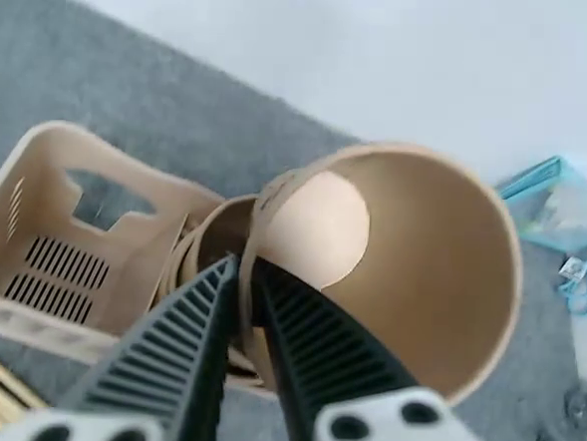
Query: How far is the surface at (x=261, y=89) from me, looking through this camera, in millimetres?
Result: 448 mm.
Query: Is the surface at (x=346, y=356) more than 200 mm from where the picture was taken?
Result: No.
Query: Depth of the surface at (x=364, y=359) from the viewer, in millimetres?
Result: 91 mm.
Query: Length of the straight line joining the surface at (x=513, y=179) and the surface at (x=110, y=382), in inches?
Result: 21.9 in.
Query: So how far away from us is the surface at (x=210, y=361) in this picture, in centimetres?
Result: 9.4 cm.
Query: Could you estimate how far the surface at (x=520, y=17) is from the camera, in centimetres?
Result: 35.7 cm.
